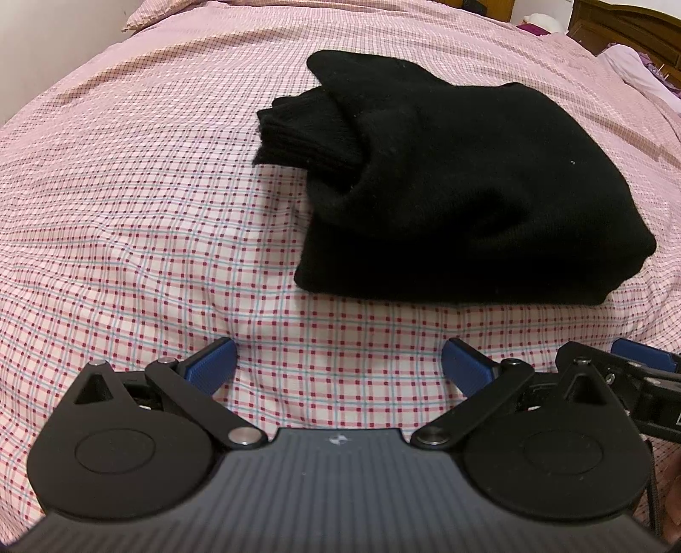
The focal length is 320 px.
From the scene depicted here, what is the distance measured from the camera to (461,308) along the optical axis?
5.96 inches

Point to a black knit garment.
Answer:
(477, 186)

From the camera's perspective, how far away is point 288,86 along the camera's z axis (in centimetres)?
28.7

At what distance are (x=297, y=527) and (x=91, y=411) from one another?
0.193 feet

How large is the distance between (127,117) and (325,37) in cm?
36.1

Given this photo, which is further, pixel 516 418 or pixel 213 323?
pixel 213 323

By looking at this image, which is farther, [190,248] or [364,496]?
[190,248]

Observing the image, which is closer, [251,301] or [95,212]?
[251,301]

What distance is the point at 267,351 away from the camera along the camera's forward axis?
0.456 ft

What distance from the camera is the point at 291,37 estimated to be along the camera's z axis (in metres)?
0.42

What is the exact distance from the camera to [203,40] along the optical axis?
1.211ft

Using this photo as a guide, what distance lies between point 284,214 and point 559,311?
0.17 meters

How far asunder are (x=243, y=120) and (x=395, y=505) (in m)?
0.27

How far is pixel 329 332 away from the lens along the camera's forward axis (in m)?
0.14

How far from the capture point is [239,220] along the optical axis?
0.568 feet

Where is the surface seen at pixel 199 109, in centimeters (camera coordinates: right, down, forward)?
(-13.5, -15.4, 25.5)

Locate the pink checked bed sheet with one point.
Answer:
(127, 212)

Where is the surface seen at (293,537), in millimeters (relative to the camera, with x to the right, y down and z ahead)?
(-7, 41, 35)

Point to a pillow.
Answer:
[157, 9]

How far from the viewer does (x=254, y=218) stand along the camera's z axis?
17.4 centimetres
